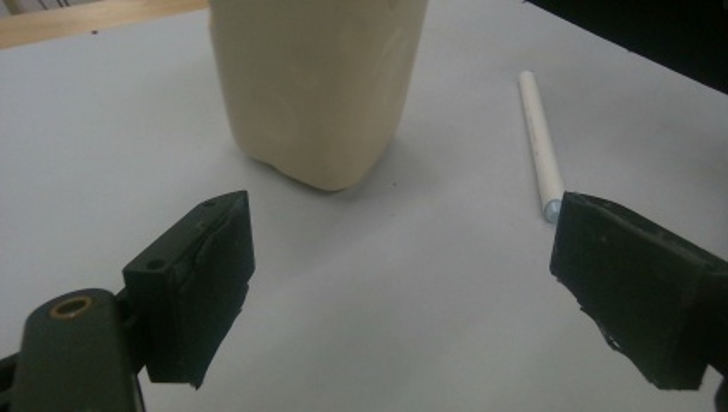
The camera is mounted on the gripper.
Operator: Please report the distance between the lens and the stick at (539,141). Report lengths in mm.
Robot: It's about 242 millimetres away.
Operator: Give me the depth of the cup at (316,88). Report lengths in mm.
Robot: I'd say 150 millimetres.
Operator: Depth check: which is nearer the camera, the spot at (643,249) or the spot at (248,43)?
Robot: The nearer one is the spot at (643,249).
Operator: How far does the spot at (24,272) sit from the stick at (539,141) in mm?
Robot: I get 284 millimetres.
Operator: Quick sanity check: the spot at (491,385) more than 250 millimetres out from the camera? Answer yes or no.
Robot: no
